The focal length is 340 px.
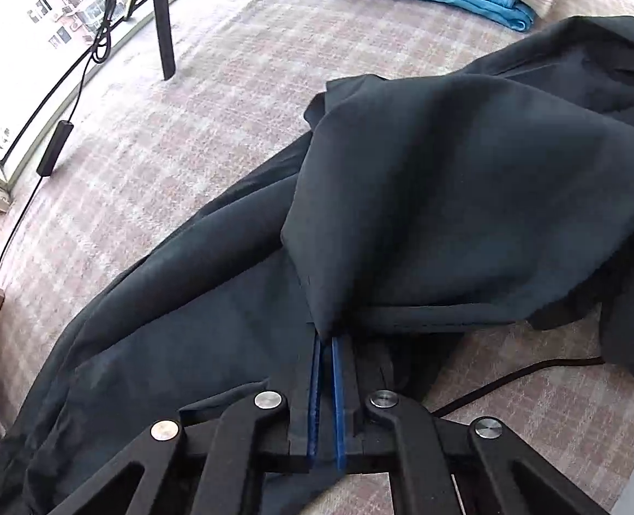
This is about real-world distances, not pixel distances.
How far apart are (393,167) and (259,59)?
0.767ft

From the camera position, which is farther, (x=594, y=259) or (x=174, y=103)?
(x=174, y=103)

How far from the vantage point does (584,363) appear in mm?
149

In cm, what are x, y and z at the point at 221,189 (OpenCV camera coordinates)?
(-6.7, -4.8, 22.8)

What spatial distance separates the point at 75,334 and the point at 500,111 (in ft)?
0.938

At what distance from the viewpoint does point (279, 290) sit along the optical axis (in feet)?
0.609

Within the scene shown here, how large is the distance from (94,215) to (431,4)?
382 millimetres

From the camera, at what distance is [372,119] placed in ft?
0.360

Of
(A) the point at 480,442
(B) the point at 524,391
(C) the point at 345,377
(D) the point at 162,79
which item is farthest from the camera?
(D) the point at 162,79

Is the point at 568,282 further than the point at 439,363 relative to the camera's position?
No

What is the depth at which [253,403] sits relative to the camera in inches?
2.95

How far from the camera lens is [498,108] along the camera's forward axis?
104 millimetres

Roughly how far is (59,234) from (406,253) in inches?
11.94

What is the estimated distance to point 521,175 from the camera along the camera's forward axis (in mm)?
103

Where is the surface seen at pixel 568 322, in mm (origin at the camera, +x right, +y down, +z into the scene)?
(145, 39, 155)

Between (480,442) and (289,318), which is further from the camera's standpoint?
(289,318)

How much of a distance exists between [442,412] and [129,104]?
0.377 m

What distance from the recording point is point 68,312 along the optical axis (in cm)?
22.0

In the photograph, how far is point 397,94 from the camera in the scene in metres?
0.108

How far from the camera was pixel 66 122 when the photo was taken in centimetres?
26.6

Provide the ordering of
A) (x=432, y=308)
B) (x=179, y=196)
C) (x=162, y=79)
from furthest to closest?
(x=162, y=79) → (x=179, y=196) → (x=432, y=308)

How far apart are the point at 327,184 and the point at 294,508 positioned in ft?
0.568

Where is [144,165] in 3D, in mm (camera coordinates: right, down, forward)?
(-145, -76, 250)
